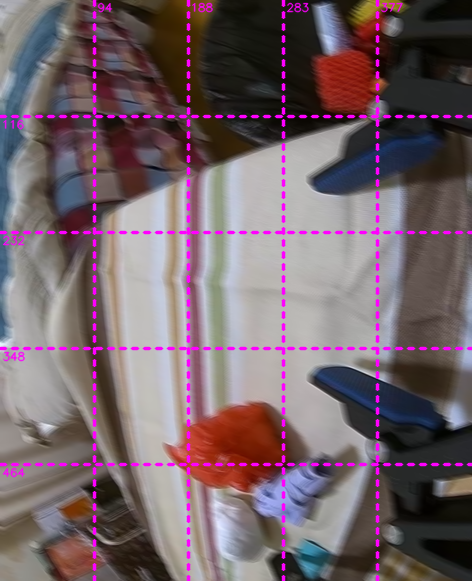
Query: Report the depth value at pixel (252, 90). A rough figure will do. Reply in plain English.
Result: Close to 257 mm.
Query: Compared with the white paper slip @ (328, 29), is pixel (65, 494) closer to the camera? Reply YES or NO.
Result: NO
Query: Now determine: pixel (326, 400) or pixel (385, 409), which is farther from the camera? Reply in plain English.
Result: I think pixel (326, 400).
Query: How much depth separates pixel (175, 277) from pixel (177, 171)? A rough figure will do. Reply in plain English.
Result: Close to 378 mm.
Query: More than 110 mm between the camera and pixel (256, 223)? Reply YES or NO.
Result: YES
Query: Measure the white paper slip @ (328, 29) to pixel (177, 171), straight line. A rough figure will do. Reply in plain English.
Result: Around 407 mm.
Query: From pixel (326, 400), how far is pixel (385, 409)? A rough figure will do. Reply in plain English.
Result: 65 mm or so.
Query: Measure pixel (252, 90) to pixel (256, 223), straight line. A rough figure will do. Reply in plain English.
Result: Around 192 mm.
